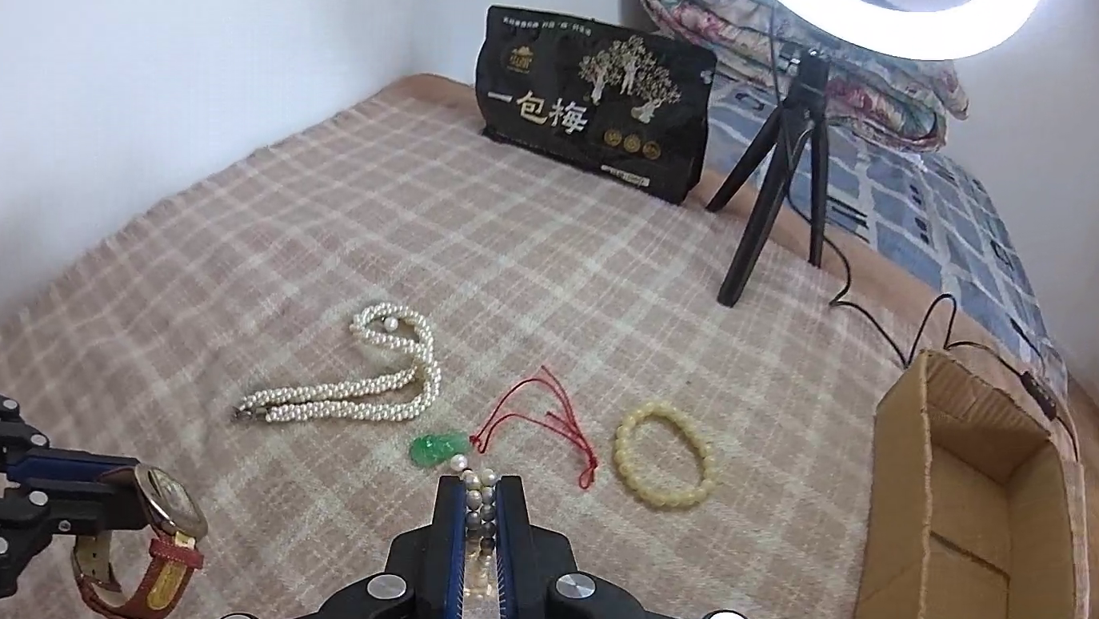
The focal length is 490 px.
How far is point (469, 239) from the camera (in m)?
0.361
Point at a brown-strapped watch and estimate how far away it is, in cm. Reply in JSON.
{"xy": [176, 520], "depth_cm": 12.4}
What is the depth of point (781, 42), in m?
0.693
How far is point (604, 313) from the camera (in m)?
0.311
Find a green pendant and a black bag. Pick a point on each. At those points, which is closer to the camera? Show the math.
Green pendant: at (429, 452), depth ≈ 24.5 cm
Black bag: at (598, 97), depth ≈ 39.3 cm
Compare the depths: 24.5 < 39.3
Closer to the camera: green pendant
